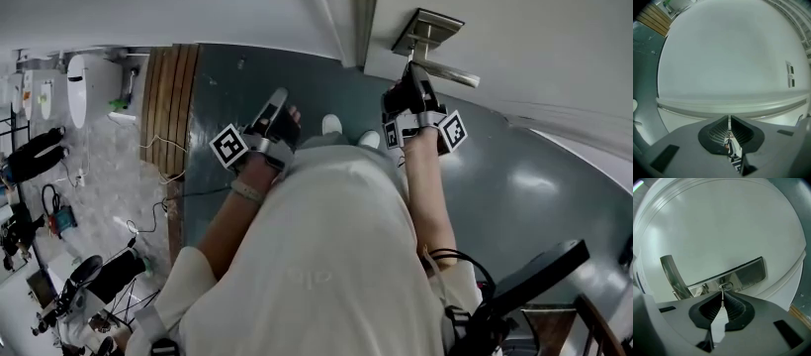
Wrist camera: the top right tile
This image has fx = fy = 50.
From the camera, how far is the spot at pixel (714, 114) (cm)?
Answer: The camera is 30.8 cm from the spot at pixel (714, 114).
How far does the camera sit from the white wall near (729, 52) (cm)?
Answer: The depth is 27.9 cm.
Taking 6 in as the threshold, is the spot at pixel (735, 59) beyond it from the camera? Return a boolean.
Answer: True
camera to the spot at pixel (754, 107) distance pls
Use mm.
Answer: Roughly 261 mm.
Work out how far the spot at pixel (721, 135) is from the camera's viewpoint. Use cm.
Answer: Looks like 8.0 cm.
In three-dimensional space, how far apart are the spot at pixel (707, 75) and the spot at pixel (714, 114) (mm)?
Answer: Close to 242 mm.
